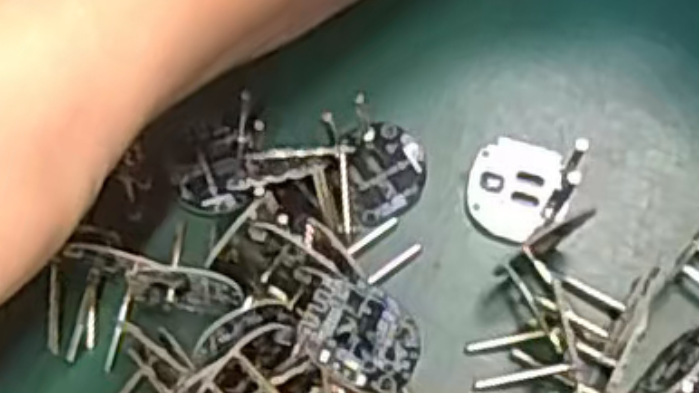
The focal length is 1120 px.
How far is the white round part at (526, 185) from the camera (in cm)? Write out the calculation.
Edge pixels: (466, 182), (581, 182)
Physical size ~ 2.6 cm
Apparent size = 581 - 466 = 115 px
Depth = focal length * physical size / apparent size = 1120 * 2.6 / 115 = 25.3 cm
